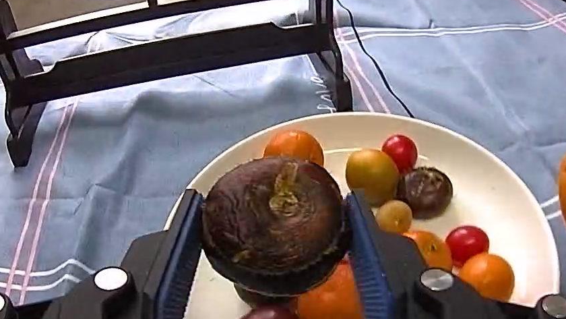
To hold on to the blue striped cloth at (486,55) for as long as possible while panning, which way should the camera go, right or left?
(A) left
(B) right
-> B
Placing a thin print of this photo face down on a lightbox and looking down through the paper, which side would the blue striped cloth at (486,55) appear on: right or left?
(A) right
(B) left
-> B
